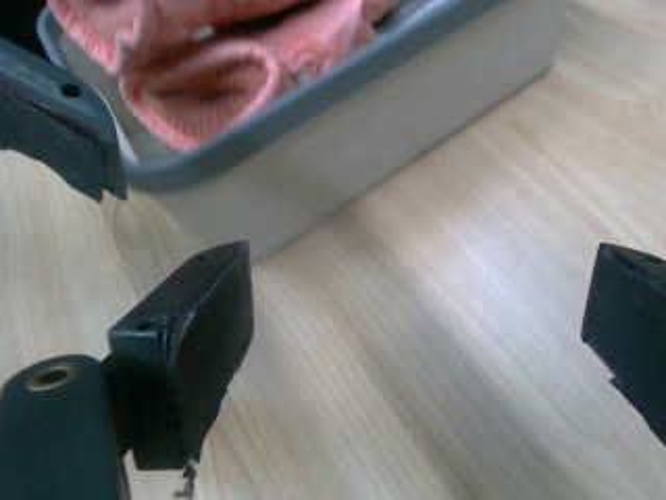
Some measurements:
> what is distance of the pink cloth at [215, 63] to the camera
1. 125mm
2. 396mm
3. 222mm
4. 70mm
3
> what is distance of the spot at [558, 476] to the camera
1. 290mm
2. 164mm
2
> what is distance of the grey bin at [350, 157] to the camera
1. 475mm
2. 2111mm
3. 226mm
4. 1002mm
3
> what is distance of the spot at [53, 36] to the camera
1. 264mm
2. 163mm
1
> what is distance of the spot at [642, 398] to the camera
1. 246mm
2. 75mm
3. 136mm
2
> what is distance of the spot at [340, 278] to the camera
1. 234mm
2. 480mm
1
